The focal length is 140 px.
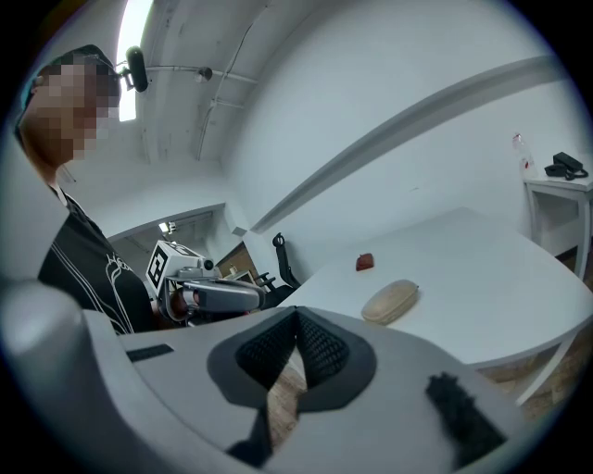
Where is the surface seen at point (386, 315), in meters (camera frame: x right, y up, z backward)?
(0.205, -0.180, -0.264)

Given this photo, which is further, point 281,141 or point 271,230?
point 271,230

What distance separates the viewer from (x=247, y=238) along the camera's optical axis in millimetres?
2343

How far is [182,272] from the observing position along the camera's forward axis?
15.6 cm

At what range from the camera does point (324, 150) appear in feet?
3.239

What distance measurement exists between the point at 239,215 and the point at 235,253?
1406 mm

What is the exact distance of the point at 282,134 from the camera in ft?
3.933

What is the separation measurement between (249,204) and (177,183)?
1.290 metres

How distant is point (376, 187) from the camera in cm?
95.5

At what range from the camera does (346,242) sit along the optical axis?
128.6 centimetres

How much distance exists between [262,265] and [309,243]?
43.63 inches

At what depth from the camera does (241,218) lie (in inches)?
86.28

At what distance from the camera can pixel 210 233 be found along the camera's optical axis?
13.825ft

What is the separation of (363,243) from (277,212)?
115.0 centimetres

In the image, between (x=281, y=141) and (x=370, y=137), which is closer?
(x=370, y=137)

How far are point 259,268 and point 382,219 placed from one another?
205.4 cm

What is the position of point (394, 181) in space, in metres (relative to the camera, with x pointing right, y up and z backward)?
(0.701, 0.398, -0.858)

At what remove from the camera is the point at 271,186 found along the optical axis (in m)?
1.544

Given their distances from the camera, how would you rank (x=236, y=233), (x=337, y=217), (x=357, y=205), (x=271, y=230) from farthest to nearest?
1. (x=236, y=233)
2. (x=271, y=230)
3. (x=337, y=217)
4. (x=357, y=205)

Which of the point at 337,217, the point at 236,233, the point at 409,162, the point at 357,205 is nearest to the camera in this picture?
the point at 409,162

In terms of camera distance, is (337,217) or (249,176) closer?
(337,217)

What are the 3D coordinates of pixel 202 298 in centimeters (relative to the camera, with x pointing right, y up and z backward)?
(-11.2, -7.3, -13.9)

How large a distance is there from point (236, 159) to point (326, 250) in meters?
1.831
